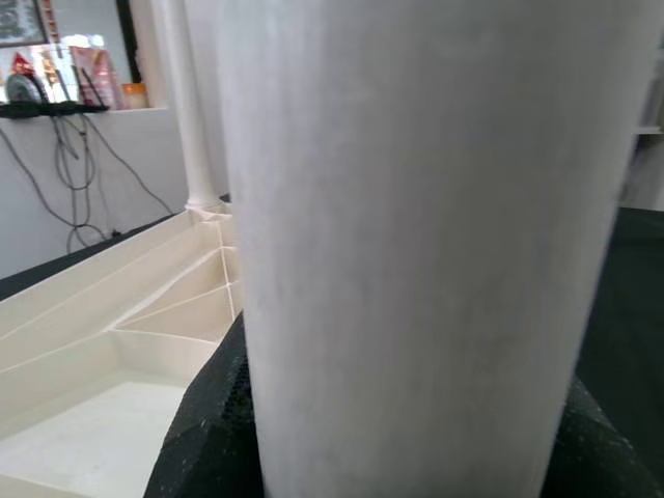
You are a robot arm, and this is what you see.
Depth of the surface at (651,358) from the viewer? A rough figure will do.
0.31 m.
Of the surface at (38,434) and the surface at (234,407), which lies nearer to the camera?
The surface at (234,407).
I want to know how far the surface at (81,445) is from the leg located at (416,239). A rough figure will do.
0.26 m.
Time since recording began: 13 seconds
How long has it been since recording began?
It has been 13 seconds since recording began.
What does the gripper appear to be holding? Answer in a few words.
A thick white tapered tube
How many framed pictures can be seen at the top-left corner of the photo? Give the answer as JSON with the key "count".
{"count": 1}
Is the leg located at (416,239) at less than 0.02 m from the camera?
Nope.
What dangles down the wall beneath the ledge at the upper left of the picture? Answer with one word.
Cables
